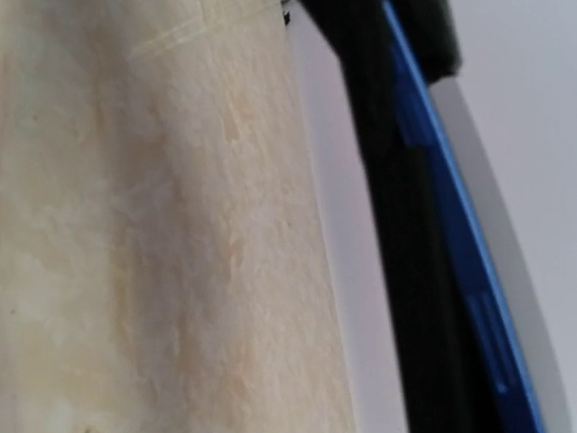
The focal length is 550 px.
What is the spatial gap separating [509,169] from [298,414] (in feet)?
1.144

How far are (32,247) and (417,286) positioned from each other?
0.170m

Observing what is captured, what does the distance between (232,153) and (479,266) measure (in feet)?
1.134

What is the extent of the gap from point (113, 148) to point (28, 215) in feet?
0.259

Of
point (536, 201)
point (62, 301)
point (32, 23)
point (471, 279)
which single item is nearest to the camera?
point (471, 279)

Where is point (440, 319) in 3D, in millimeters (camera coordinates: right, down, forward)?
(26, 18, 92)

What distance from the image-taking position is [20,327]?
0.191 meters

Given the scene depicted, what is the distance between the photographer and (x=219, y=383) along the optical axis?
308 mm

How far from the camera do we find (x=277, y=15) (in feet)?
2.264

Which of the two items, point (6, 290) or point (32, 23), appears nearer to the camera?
point (6, 290)

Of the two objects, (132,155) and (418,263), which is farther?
(132,155)

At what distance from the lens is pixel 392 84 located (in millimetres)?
97

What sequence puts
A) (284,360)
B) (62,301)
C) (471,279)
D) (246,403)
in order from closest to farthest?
(471,279), (62,301), (246,403), (284,360)

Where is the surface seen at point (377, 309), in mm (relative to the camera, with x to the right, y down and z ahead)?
(95, 99, 576)

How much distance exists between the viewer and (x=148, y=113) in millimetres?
325

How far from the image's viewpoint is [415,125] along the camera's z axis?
0.315ft

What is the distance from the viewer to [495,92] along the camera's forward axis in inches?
23.53

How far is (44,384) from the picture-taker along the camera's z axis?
0.193 meters

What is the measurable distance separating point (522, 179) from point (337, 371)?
10.95 inches

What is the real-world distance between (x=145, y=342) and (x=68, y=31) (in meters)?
0.167

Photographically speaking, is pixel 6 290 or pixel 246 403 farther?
pixel 246 403

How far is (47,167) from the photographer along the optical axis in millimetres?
230

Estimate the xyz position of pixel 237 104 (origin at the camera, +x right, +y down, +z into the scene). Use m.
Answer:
(-0.043, -0.096, 0.465)
